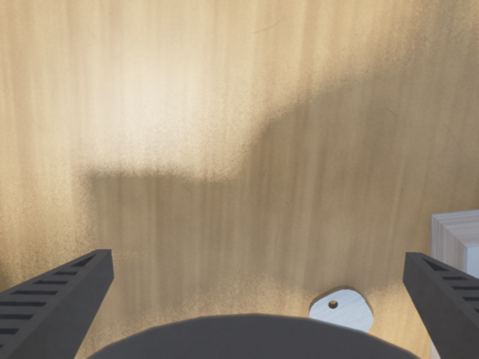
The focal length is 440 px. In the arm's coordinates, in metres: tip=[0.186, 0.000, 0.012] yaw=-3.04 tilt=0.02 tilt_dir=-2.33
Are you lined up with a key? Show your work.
Key: pixel (343, 308)
Where the gripper would land: (255, 232)
Offset right in the picture ≈ 0.036 m
Offset up in the picture ≈ -0.032 m
Picture right, in the arm's axes = (cos(yaw), sin(yaw)) = (cos(-3.04), sin(-3.04)) = (-0.995, -0.101)
Picture up, in the arm's axes = (-sin(yaw), cos(yaw)) = (0.101, -0.995)
Move = offset right * picture right + offset up * picture up = 0.036 * (-0.995, -0.101) + (-0.032) * (0.101, -0.995) = (-0.039, 0.028) m
New position = tip + move = (0.186, 0.000) + (-0.039, 0.028) = (0.147, 0.028) m
Distance to move = sqrt((-0.039)^2 + 0.028^2) = 0.048 m
Lined up (within 0.02 m)? 0.048 >= 0.02, so no
